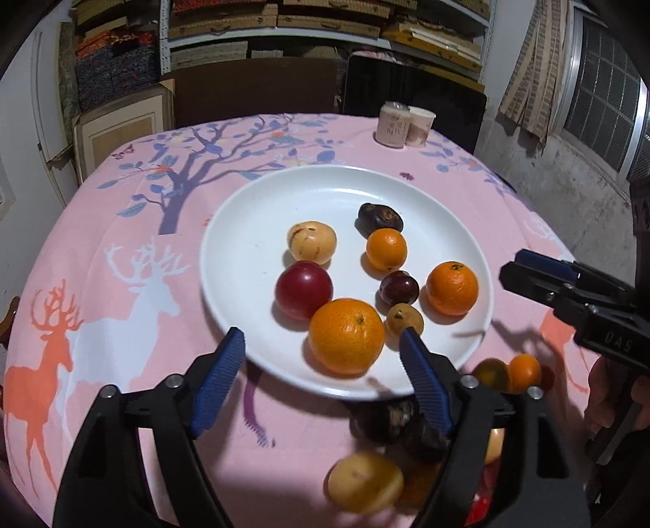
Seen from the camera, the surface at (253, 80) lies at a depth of 93.5 cm.
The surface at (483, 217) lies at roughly 32.1 cm from the camera.
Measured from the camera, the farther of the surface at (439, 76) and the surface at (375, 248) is the surface at (439, 76).
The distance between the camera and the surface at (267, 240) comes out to 23.1 cm.
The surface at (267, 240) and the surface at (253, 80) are 116.8 cm apart.
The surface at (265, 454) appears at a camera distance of 11.9 cm.
